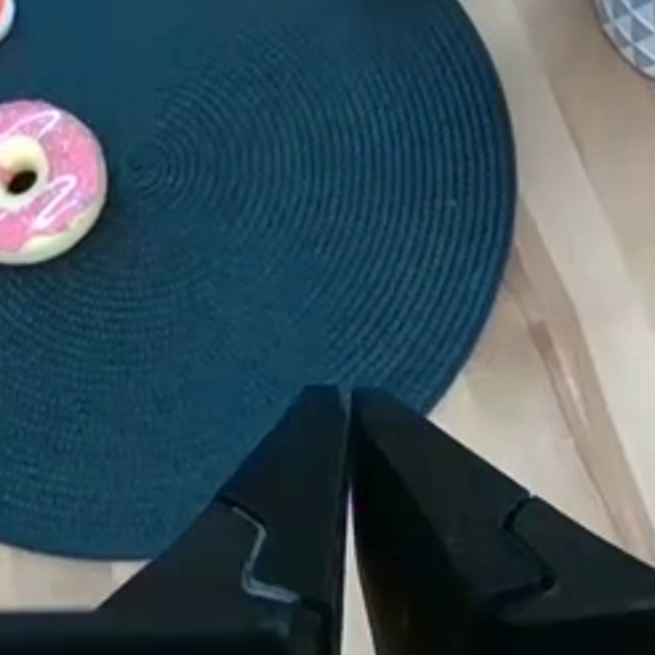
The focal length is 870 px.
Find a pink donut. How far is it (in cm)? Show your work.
Location: (25, 161)
Endpoints: (22, 102), (22, 262)
Span in pixels = 262 − 102 = 160 px
Physical span ≈ 8.1 cm
Distance from the camera = focal length × physical span / span in pixels = 870 × 8.1 / 160 = 44.0 cm
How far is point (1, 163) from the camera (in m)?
0.425
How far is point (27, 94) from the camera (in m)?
0.462
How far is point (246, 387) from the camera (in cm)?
40.1
